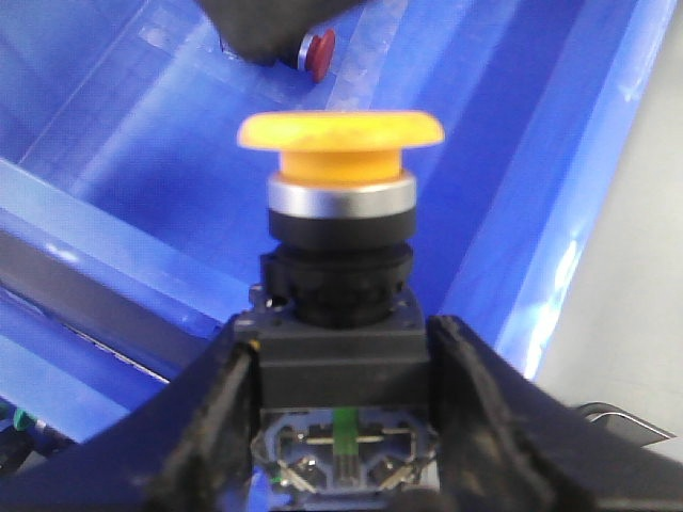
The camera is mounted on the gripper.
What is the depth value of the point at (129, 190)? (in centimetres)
36.6 centimetres
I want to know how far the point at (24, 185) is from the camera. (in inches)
7.5 inches
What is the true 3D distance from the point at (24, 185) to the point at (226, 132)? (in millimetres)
199 millimetres
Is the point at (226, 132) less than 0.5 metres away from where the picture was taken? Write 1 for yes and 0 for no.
1
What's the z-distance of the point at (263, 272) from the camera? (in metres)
0.108 metres
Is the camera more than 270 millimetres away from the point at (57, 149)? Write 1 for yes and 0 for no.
1
